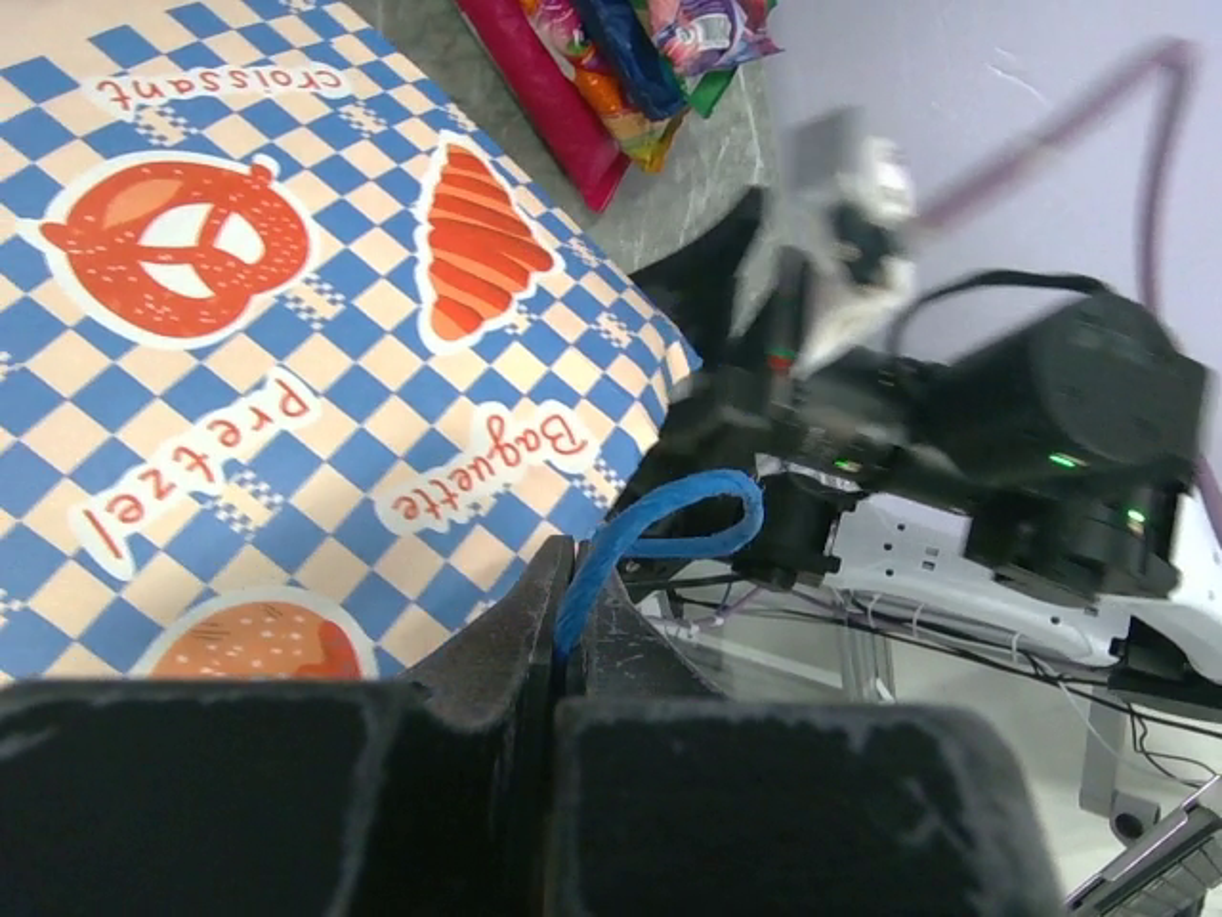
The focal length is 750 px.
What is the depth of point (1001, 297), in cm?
69.2
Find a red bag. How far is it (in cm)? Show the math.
Location: (569, 128)
Endpoints: (524, 109), (568, 79)
Apparent size = √((568 - 524)² + (109 - 79)²) = 53 px
Real size ≈ 3.5 cm
Distance = focal length · real size / apparent size = 750 · 3.5 / 53 = 49.5 cm
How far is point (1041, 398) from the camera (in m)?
0.233
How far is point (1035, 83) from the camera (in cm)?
60.4
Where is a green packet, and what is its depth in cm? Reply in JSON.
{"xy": [707, 90], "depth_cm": 47.3}
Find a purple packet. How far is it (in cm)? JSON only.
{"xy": [701, 37], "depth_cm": 41.0}
